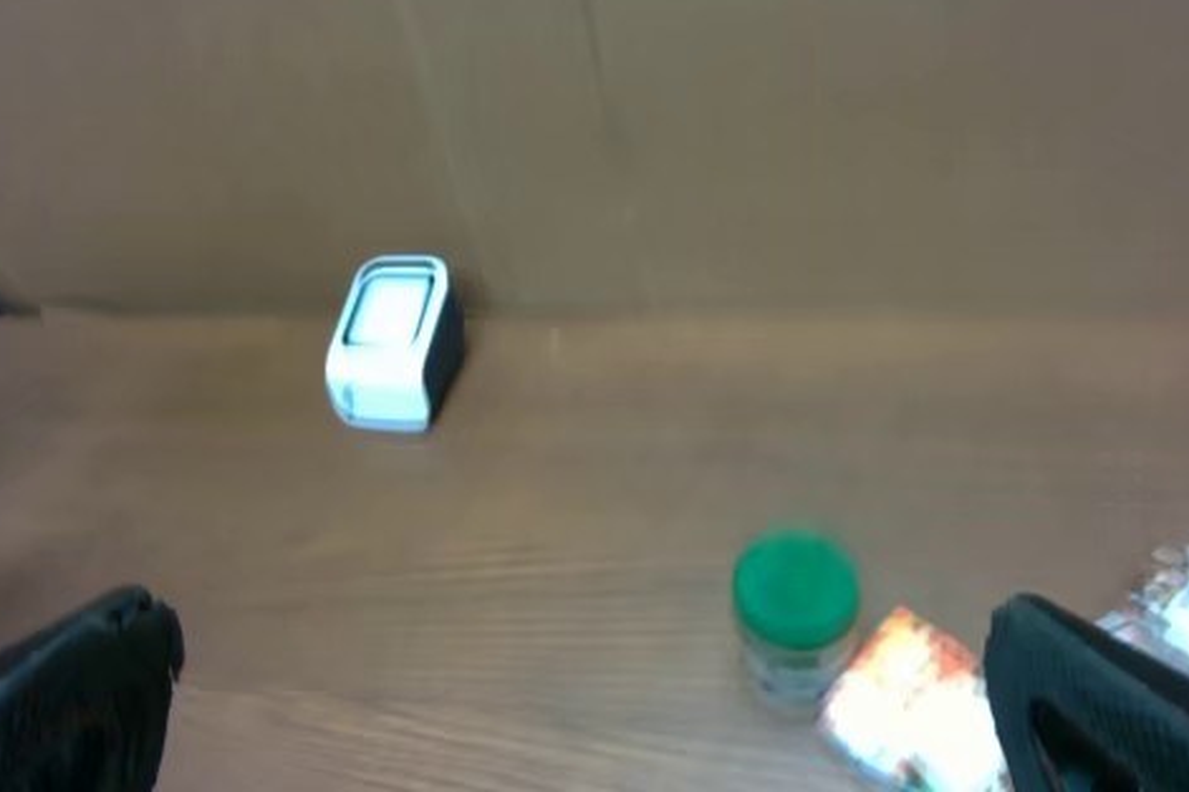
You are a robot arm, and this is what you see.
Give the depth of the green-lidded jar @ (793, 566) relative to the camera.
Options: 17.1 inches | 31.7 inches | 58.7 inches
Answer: 17.1 inches
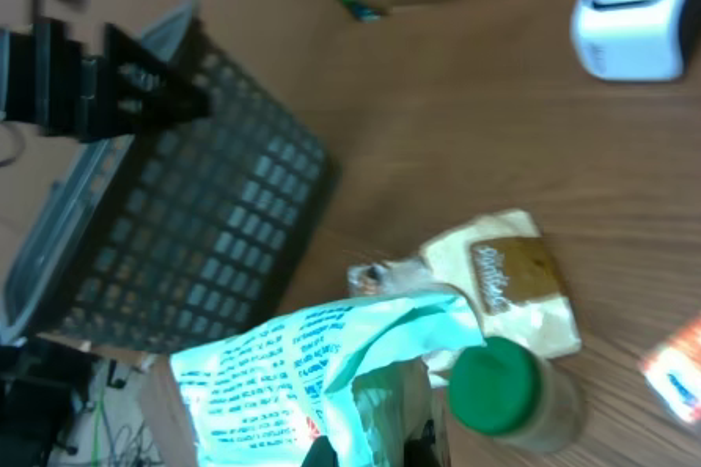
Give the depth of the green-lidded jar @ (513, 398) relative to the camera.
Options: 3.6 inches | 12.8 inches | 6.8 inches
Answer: 12.8 inches
